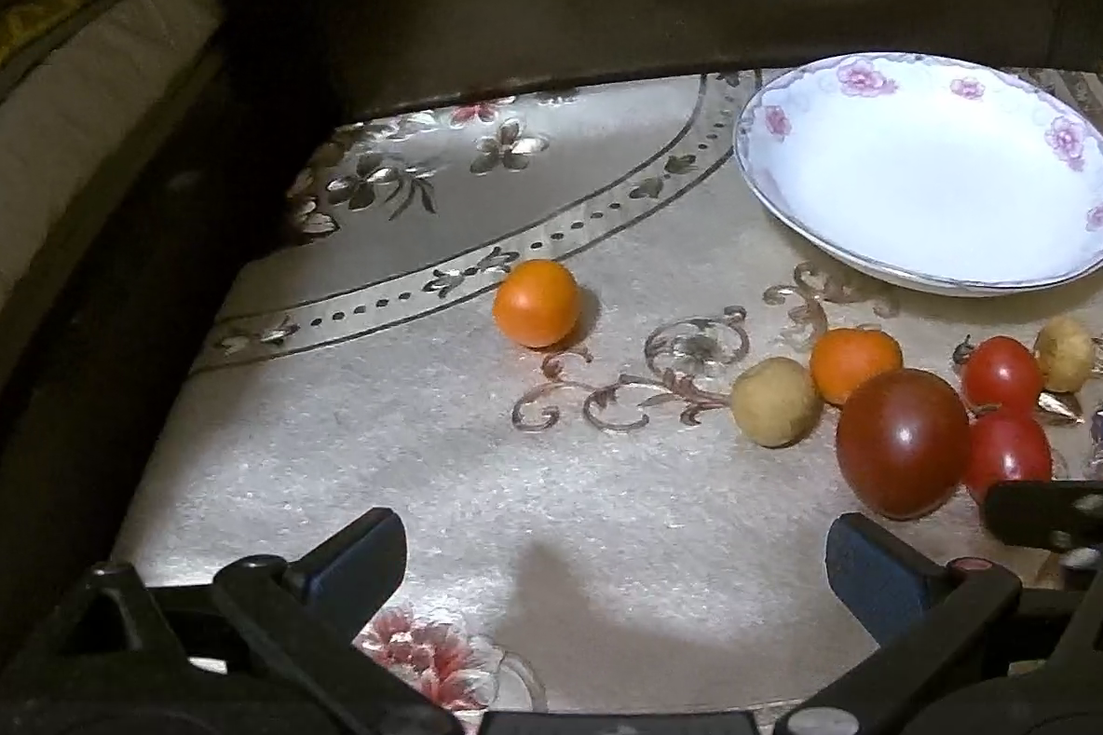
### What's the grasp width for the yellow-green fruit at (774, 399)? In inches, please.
Maybe 1.1 inches.

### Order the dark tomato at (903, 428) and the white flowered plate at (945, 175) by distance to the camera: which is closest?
The dark tomato is closer to the camera.

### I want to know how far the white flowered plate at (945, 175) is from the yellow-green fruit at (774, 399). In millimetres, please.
167 millimetres

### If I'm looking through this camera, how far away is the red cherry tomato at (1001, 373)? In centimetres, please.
I'd estimate 20.1 centimetres.

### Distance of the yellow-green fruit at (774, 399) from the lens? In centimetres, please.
Roughly 21.0 centimetres from the viewpoint.

